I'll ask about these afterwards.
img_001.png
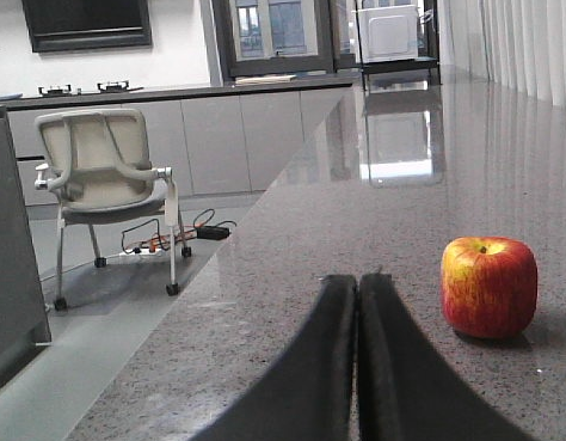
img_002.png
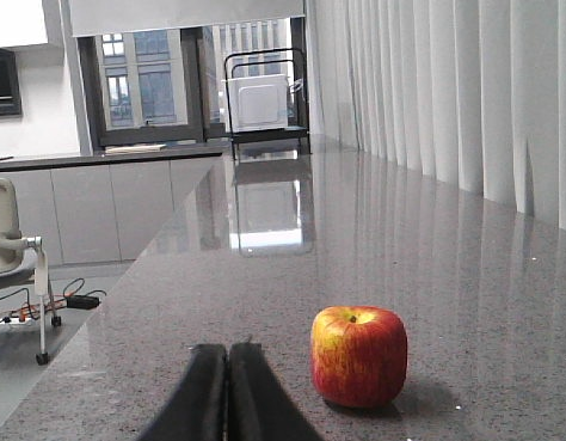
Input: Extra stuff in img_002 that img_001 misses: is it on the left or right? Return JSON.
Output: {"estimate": "right"}
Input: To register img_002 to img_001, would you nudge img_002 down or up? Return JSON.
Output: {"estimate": "up"}
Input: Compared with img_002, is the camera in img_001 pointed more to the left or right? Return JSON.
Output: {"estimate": "left"}
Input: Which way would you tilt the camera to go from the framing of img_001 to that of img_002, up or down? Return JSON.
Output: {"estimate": "up"}
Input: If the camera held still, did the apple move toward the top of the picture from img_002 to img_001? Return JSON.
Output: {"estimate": "yes"}
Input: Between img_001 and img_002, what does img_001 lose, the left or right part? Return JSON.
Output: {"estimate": "right"}
